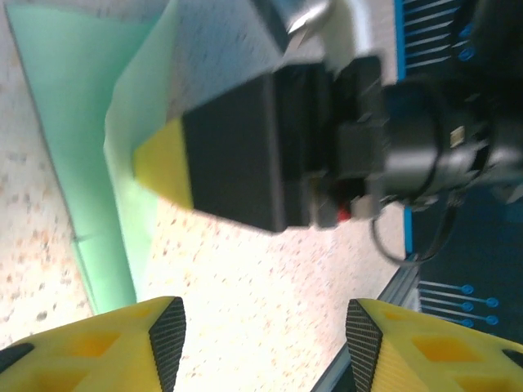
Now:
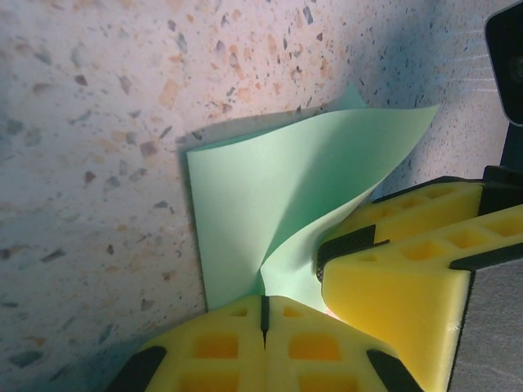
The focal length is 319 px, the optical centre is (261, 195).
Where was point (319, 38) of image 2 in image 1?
out of view
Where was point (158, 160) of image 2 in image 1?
out of view
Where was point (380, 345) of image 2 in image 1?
on the gripper
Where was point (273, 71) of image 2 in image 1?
out of view
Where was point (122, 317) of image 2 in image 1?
out of view
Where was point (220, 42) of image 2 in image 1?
out of view
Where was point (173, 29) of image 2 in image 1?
out of view
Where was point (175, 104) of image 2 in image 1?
out of view
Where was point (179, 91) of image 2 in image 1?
out of view
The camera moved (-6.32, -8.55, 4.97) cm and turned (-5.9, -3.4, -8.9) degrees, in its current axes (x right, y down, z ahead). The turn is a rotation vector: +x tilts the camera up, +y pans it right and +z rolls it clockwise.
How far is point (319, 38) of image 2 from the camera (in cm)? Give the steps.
In image 1: out of view, so can't triangulate
Depth: about 9.2 cm
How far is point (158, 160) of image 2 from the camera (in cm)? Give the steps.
In image 1: out of view, so can't triangulate
Depth: about 6.3 cm
